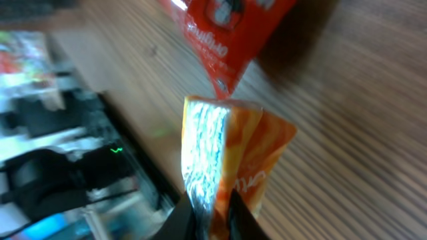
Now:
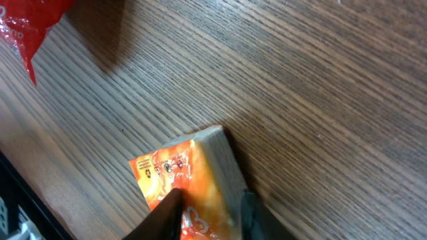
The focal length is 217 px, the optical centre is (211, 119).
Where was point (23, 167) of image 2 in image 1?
[161, 160]
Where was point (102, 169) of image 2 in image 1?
hidden
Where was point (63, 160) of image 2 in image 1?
hidden
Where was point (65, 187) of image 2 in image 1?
hidden
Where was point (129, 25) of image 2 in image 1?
[325, 45]
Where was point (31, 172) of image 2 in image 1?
[169, 166]
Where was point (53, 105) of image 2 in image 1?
hidden
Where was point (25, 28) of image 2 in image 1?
[232, 61]
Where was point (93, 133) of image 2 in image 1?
hidden
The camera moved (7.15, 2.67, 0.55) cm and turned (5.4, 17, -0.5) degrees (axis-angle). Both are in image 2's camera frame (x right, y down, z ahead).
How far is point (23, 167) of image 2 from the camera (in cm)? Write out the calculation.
Match in image 1: (161, 160)
Lens distortion: small
Corrected for the turn = (161, 160) rotated by (-5.4, -17, 0.5) degrees = (83, 188)
Disparity in x = 83 - 23 = 60 px
Pixels from centre = 83 - 211 = -128 px
Depth = (focal length * move right - pixels from centre * move ahead) / disparity = (217 * 7.15 - (-128) * 0.55) / 60 = (1551.55 - (-70.4)) / 60 = 1621.95 / 60 = 27.0 cm
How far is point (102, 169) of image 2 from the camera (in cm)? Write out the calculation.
Match in image 1: hidden, so can't triangulate
Estimated depth ≈ 17.6 cm
